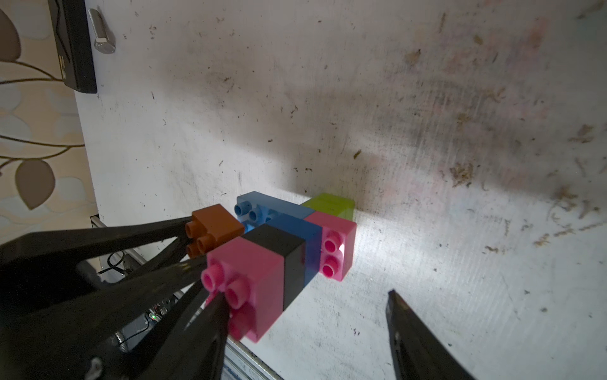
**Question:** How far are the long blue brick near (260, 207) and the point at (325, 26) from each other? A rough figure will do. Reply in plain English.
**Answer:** Approximately 5 inches.

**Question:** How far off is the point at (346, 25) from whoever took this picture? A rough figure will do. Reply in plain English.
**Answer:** Looks like 6 inches.

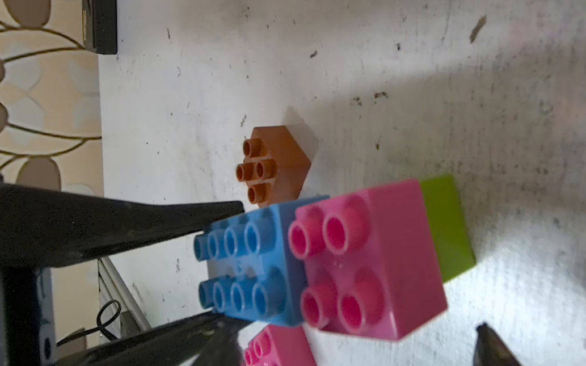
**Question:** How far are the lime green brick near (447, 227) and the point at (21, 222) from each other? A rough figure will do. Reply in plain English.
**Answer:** Approximately 6 inches.

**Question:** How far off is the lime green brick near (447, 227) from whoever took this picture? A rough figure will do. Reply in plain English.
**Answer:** Looks like 5 inches.

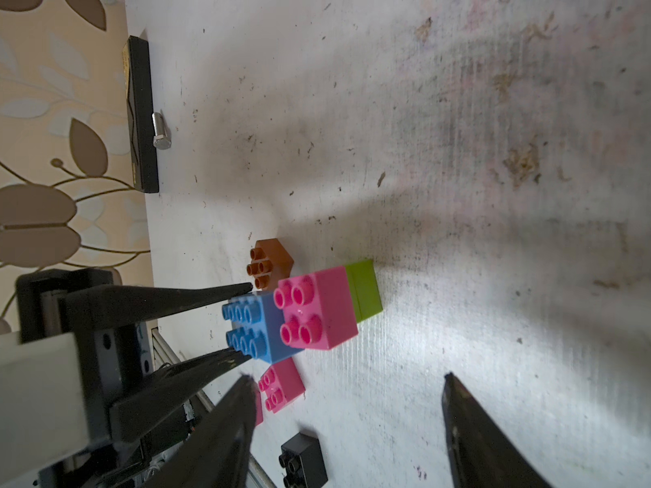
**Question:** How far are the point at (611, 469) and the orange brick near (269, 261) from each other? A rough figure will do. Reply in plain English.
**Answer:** Approximately 8 inches.

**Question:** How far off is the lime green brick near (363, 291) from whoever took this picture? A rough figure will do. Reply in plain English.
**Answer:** Looks like 6 inches.

